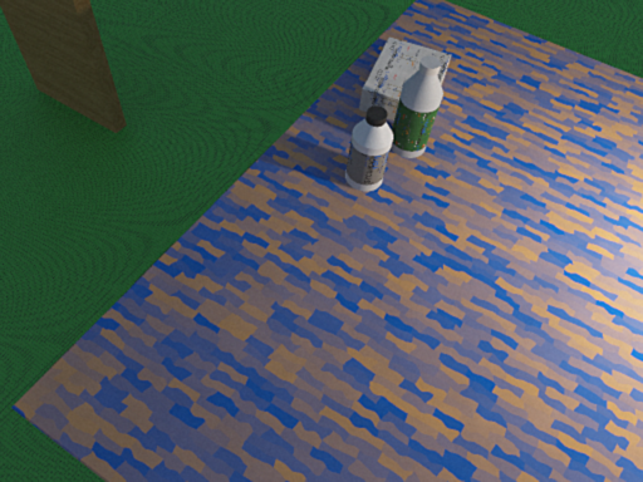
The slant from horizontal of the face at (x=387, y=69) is 0 deg.
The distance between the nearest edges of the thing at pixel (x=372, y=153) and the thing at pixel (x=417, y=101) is 50 mm.
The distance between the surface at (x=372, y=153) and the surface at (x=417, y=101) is 112 mm.
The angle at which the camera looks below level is 55 deg.
